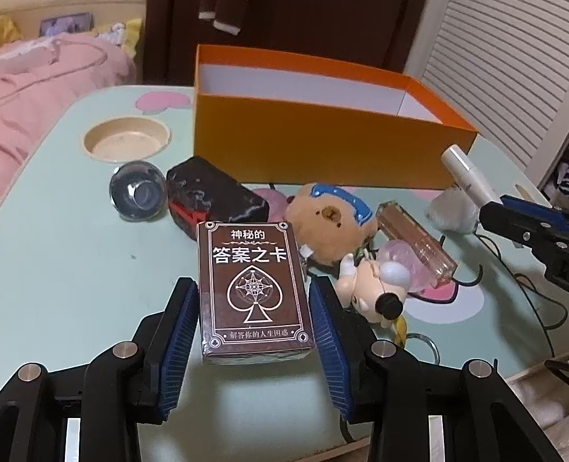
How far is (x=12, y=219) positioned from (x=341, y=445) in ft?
0.73

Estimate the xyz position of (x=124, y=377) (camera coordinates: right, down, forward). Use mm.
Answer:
(-37, 36, 66)

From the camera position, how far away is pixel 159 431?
108mm

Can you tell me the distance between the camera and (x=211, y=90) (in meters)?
0.29

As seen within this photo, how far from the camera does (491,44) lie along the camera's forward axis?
1.999 ft

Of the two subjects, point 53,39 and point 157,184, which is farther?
point 53,39

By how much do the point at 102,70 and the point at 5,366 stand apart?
59.5cm

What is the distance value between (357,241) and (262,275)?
0.255 ft

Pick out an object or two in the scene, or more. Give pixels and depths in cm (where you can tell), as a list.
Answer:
- small white doll (368, 286): 15.2 cm
- clear pink bottle (424, 241)
- open orange box (328, 137): 21.0 cm
- pale green tabletop (39, 265): 14.4 cm
- white tube (466, 169): 18.9 cm
- glass ball (139, 190)

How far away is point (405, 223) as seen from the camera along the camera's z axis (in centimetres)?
20.9

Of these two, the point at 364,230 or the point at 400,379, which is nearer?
the point at 400,379

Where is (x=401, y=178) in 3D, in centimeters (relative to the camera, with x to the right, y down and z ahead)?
(9.6, -4.1, 25.6)

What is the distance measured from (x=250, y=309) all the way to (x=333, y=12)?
0.92 m

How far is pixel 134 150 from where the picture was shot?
0.815 feet

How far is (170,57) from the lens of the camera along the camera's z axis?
77.3 centimetres

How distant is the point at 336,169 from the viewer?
0.23 m

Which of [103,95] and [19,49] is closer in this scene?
[103,95]

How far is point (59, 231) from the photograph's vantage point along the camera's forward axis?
16.4 centimetres
